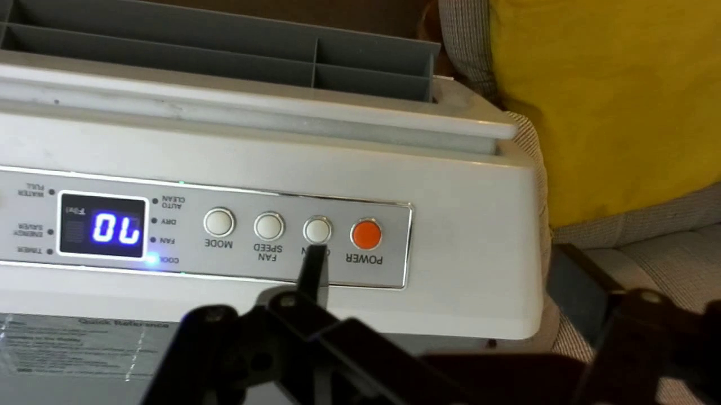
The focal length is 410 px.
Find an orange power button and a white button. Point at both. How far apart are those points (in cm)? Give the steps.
Orange power button: at (366, 234), depth ≈ 22.7 cm
White button: at (318, 230), depth ≈ 22.4 cm
Difference across the image ≈ 2.6 cm
Depth difference = 22.7 - 22.4 = 0.3 cm
Straight-line distance = √(difference across the image² + depth difference²) = √(2.6² + 0.3²) = 2.6 cm
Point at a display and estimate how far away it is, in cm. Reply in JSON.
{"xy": [103, 226], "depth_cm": 21.1}
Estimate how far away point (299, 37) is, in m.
0.280
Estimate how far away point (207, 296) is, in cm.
22.1
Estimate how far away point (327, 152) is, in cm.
22.1
